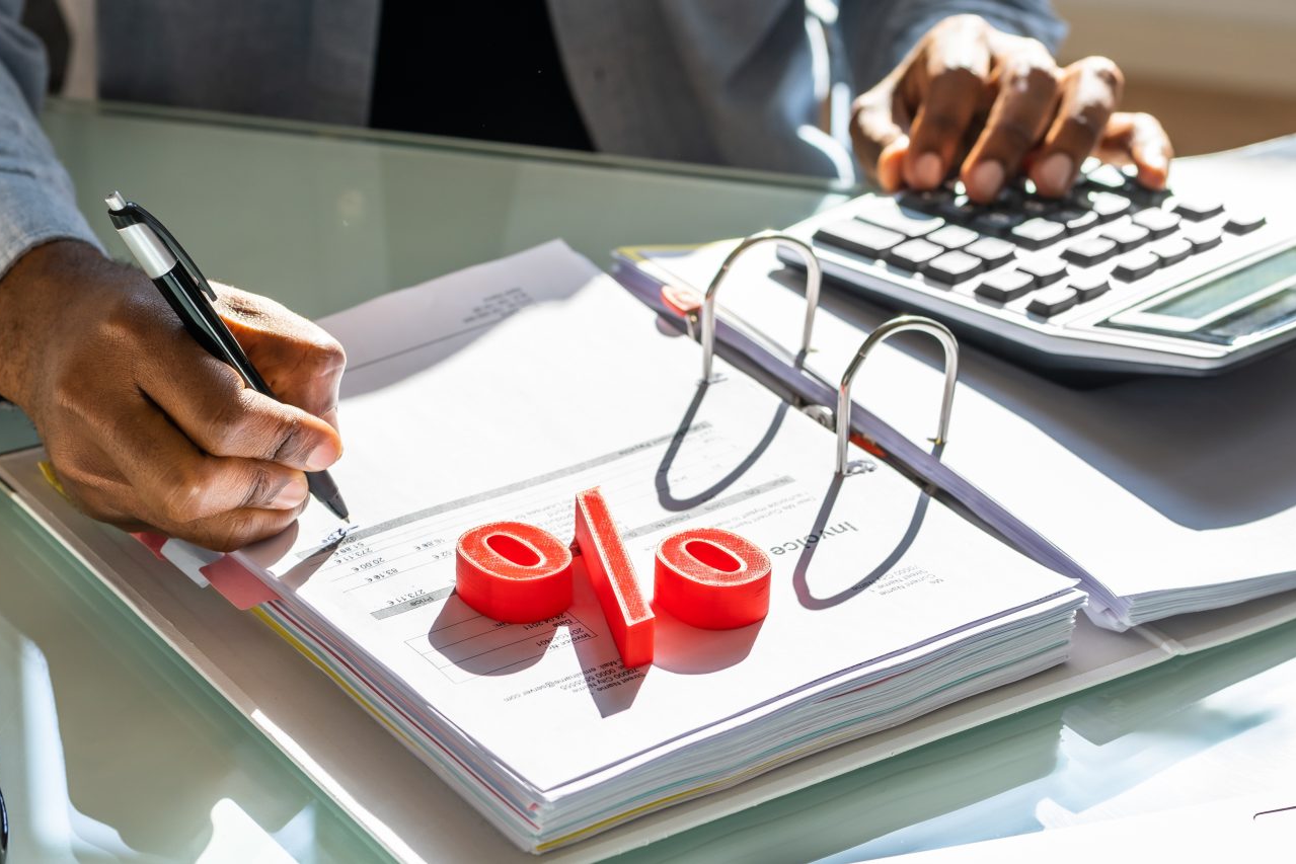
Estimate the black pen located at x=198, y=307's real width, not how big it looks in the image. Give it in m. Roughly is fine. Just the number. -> 0.01
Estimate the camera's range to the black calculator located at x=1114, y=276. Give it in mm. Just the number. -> 696
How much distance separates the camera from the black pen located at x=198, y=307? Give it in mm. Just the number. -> 574
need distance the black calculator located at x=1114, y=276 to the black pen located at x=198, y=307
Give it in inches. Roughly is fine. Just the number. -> 11
